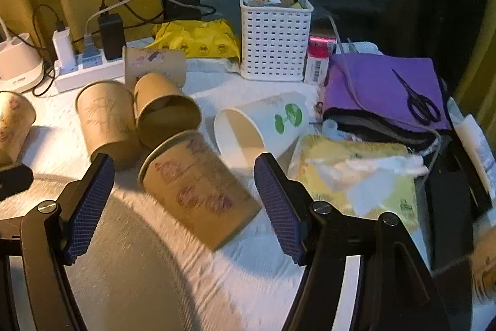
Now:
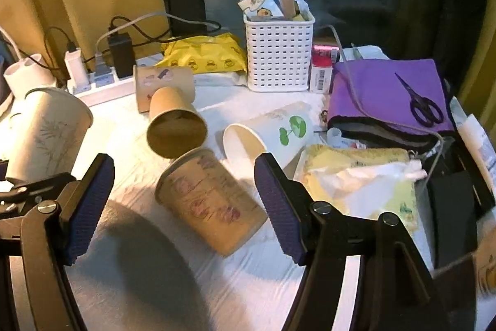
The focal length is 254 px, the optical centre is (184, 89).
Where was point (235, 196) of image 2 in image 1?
[226, 184]
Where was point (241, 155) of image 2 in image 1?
[233, 141]
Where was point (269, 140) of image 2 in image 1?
[264, 126]
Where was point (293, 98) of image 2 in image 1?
[287, 88]
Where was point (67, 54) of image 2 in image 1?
[56, 33]
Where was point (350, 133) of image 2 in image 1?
[345, 126]
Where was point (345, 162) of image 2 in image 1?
[344, 154]
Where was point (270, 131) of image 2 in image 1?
[265, 117]
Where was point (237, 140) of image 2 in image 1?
[229, 125]
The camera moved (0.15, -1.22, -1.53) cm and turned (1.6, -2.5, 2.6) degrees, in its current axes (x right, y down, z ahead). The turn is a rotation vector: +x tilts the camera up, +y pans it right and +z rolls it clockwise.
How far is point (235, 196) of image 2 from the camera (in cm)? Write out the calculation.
Same point in image 1: (226, 184)
Lens distortion: too large to triangulate
Depth by eye ≈ 18.4 cm
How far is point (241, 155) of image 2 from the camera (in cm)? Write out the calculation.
Same point in image 1: (233, 141)
Lens distortion: small
With the camera's turn undone = (233, 141) rotated by (-1.6, 2.5, -2.6) degrees = (247, 146)
Shift in y = 146 − 155 = -9 px, too small to triangulate
Depth by eye ≈ 27.1 cm
